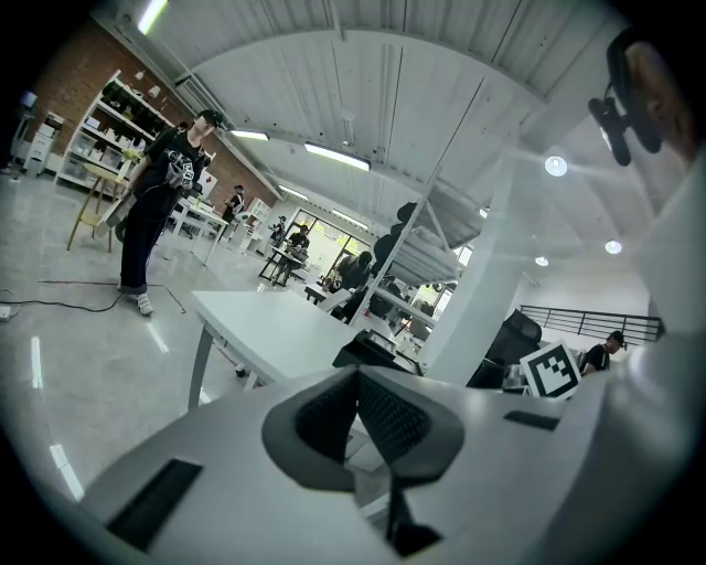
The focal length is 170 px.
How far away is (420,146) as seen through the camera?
170.2 cm

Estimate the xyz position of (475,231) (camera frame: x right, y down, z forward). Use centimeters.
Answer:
(103.0, -43.4, 117.6)

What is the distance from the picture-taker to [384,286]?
220.7 cm

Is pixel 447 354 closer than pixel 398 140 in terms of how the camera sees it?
Yes

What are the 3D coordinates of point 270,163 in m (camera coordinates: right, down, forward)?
(-2.423, -3.526, 4.012)

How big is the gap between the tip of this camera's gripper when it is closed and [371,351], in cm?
40.7

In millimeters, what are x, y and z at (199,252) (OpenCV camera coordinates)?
(-2872, -576, 2433)

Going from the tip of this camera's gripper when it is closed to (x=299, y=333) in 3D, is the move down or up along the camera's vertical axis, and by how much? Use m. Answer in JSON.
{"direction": "down", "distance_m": 0.101}

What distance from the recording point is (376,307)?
2981 millimetres

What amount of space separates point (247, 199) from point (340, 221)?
2860mm

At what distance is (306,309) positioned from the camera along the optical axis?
0.746m

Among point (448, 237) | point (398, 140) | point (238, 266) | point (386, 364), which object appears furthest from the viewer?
point (238, 266)

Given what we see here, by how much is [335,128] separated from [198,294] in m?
3.014

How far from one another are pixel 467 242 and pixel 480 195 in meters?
1.180

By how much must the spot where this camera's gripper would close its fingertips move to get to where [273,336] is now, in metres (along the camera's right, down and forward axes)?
(-0.206, 0.079, 0.271)

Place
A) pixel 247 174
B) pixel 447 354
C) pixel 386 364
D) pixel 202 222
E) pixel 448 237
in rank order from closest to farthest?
pixel 386 364
pixel 447 354
pixel 448 237
pixel 202 222
pixel 247 174

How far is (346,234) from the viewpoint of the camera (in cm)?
440.7

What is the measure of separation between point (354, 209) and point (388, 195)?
1229mm

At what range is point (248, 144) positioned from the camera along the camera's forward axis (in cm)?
326.0

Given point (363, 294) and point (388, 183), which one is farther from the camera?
point (388, 183)

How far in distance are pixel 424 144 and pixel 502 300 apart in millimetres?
2080

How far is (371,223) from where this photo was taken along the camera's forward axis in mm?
4286

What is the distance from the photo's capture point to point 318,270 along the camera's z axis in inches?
171.21

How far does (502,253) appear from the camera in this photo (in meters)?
0.702

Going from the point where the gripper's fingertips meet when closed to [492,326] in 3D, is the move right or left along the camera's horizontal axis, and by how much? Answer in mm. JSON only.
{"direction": "right", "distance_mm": 705}

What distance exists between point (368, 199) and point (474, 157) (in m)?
2.618

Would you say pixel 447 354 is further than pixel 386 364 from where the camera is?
Yes
